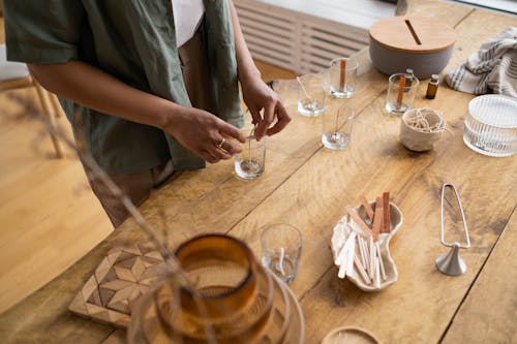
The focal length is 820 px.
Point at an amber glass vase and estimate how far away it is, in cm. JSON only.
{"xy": [217, 301], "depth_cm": 105.3}
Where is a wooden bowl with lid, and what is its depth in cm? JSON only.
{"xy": [411, 44], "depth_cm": 205.0}
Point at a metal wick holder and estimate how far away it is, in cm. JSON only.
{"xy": [453, 255], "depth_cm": 152.1}
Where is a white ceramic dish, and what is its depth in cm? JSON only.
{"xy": [383, 244], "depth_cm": 156.7}
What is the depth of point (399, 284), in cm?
151.1
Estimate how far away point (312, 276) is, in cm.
152.6
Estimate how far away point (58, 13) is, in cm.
150.6
